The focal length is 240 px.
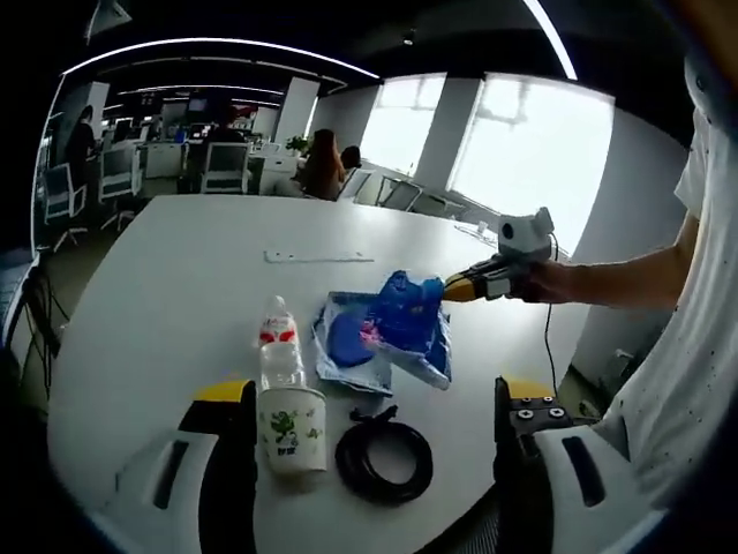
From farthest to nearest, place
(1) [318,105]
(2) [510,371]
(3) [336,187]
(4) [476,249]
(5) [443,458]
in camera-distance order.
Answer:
(1) [318,105] → (3) [336,187] → (4) [476,249] → (2) [510,371] → (5) [443,458]

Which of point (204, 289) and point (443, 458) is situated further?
point (204, 289)

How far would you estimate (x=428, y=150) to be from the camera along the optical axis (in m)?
3.022

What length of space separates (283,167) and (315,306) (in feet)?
9.720

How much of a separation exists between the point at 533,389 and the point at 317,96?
23.247 ft

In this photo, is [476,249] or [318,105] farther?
[318,105]

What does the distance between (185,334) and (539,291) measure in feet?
1.746

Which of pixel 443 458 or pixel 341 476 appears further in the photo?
pixel 443 458

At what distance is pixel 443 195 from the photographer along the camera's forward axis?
114.77 inches

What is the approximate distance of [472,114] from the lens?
7.889ft

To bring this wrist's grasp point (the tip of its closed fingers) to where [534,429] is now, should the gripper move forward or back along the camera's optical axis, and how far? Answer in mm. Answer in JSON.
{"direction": "back", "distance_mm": 65}

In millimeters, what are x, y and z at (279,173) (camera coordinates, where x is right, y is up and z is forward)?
(-1238, 1310, 2785)

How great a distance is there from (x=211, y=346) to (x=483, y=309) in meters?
0.624

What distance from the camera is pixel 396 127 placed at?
359.5cm

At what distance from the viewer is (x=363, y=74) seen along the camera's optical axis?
370.3 cm

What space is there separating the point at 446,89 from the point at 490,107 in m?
0.808

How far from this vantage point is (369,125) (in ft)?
13.639

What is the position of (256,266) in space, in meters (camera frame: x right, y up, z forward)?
(-0.258, 0.019, 0.485)

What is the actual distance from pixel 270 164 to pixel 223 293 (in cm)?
290.5

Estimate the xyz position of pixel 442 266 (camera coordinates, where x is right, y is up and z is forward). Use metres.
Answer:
(0.228, 0.030, 0.806)

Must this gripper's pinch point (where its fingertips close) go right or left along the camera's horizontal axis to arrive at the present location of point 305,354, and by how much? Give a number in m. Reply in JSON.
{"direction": "left", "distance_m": 0.098}

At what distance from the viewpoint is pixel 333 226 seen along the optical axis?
844mm

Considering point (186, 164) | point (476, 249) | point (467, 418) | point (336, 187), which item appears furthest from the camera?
point (186, 164)

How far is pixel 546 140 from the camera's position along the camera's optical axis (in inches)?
69.79

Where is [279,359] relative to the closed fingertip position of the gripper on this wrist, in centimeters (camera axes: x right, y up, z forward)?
(-10.5, -4.5, 12.4)

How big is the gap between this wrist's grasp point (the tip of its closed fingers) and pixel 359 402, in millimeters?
194

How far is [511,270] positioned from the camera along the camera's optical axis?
11.84 inches
